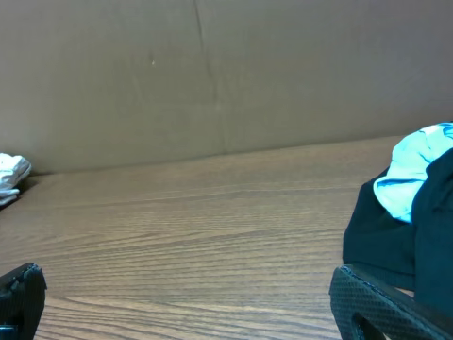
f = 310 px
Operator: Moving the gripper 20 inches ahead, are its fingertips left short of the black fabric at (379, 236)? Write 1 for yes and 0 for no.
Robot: 0
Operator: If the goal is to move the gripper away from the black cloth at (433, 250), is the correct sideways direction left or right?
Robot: left
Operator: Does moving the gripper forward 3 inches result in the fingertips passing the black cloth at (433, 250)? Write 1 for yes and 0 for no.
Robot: 0
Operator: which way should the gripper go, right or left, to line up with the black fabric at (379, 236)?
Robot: right
